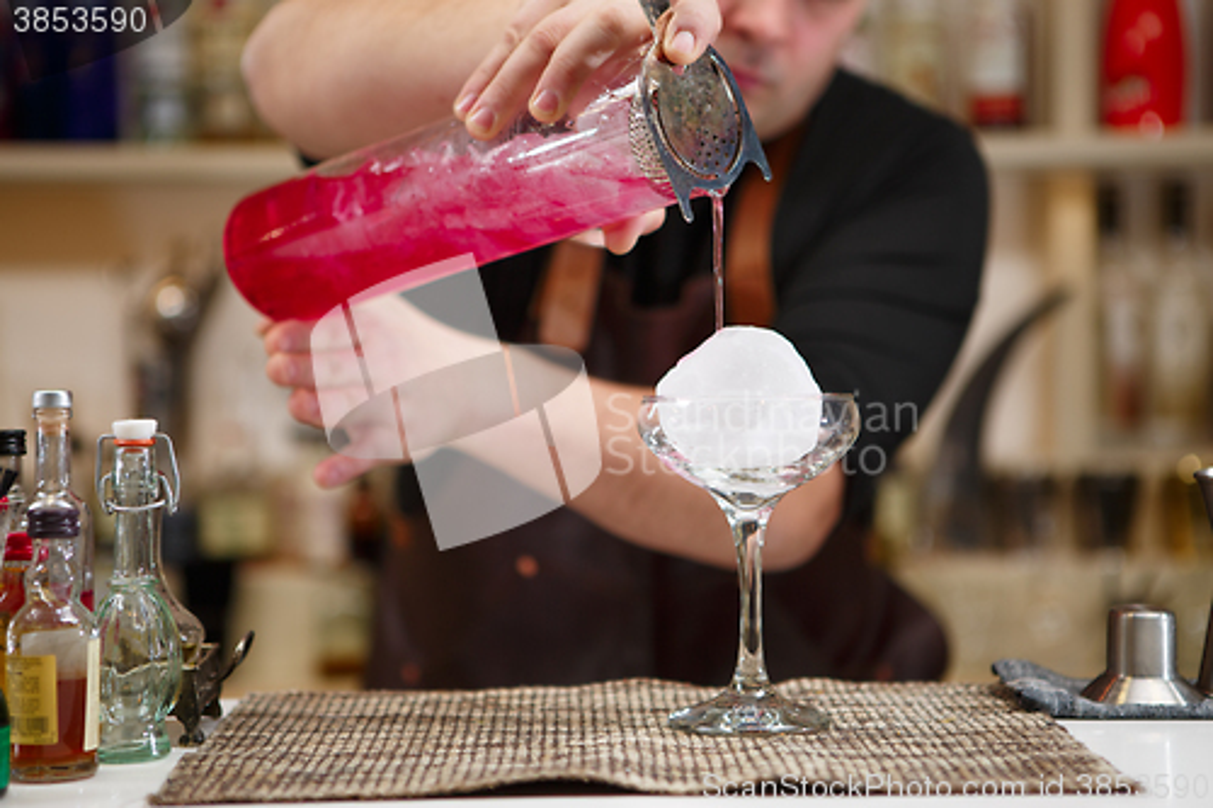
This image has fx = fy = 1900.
Measured point to point, the burlap placemat at (627, 746) and the large ice ball at (741, 401) are 16.0 cm apart.
From the viewpoint of this photo, the glass cocktail shaker is 93.7 cm away.
In this photo, of the spot at pixel (559, 314) and the burlap placemat, the one closer to the camera is the burlap placemat.
Out of the spot at pixel (469, 578) and the liquor bottle at (137, 605), the one further from the camera is the spot at pixel (469, 578).
From where the picture was taken, the spot at pixel (134, 692) is about 84.4 cm away.
